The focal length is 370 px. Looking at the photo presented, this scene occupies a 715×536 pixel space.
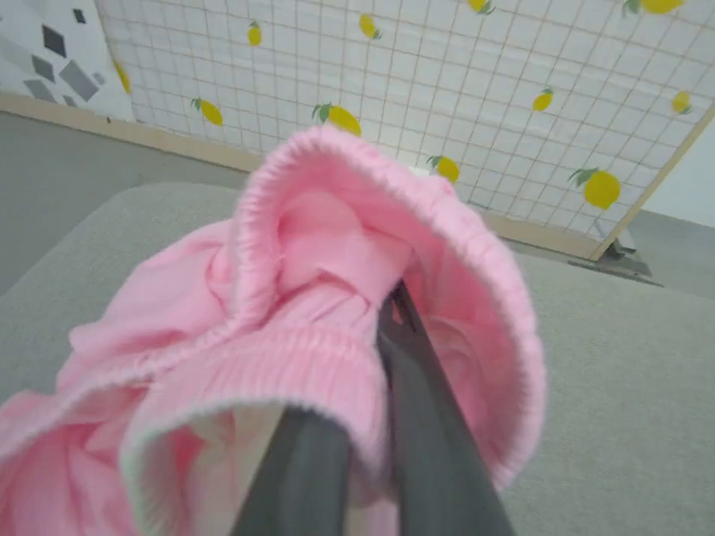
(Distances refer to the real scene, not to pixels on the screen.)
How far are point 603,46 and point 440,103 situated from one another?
267 millimetres

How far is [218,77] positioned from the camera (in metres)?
0.741

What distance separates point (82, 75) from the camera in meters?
0.799

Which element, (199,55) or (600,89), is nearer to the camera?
(600,89)

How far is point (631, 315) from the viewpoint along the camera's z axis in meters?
0.324

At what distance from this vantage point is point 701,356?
0.303 metres

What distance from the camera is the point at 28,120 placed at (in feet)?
3.074

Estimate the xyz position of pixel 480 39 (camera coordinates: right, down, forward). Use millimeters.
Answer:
(204, -378, 590)

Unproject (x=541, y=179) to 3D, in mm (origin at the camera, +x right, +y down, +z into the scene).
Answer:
(372, -179, 736)

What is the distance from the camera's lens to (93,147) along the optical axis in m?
0.897

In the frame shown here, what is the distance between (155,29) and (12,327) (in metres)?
0.692

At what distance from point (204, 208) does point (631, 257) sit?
922 millimetres

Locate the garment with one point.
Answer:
(300,298)

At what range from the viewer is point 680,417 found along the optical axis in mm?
261

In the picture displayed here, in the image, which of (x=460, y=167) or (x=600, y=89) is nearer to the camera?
(x=600, y=89)

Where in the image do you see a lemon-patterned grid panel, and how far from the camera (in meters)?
(440, 97), 0.673 meters

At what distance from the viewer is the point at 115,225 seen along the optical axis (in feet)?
1.089

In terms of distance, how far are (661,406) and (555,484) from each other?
0.374ft

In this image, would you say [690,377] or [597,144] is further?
[597,144]
